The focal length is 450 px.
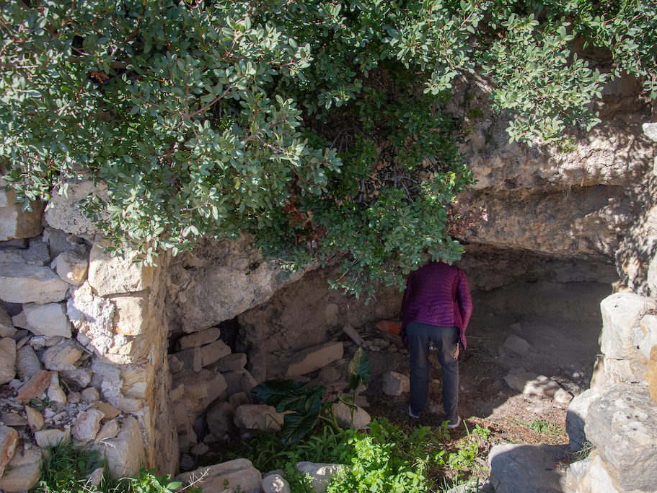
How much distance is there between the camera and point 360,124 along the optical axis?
10.6 ft

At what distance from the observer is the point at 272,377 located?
4.69 m

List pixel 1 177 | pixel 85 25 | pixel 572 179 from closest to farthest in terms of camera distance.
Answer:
pixel 85 25, pixel 1 177, pixel 572 179

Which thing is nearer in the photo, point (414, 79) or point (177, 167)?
point (177, 167)

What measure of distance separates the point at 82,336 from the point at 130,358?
301mm

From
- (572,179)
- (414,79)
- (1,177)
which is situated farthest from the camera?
(572,179)

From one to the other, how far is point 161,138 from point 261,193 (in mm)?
570

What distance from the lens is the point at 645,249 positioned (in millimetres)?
3520

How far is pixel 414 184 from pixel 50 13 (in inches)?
88.5

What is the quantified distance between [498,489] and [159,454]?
2335mm

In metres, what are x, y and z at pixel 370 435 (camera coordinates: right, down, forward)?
(0.34, 1.52, 3.60)

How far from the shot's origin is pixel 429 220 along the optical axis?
2.83 metres

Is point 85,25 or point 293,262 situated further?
point 293,262

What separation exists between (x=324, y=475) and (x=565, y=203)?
3002 millimetres

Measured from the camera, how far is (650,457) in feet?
7.60

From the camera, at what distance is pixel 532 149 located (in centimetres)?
352

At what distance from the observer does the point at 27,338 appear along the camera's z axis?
2641 mm

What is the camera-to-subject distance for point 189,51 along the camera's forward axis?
2.40m

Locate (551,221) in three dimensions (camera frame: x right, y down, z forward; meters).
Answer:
(2.01, -0.23, 4.00)

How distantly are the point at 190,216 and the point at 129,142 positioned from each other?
1.63ft

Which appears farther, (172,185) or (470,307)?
(470,307)

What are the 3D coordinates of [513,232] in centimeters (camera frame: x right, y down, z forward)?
(171, -13, 410)

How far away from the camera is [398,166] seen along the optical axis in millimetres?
3185
